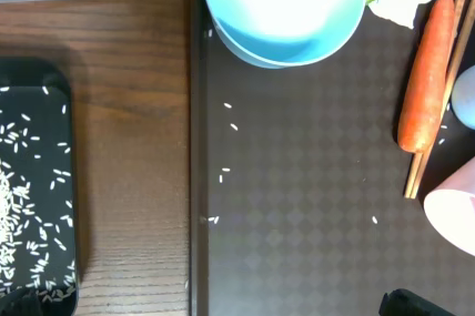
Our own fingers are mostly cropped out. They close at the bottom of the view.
camera depth of the carrot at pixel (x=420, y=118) ... 0.289 metres
the small light blue dish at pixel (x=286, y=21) ahead of fingertips along the approach axis ... 0.250 metres
the carrot side relative to gripper (left/right) ... right
side offset from the gripper to the small light blue dish ... right 0.059 metres
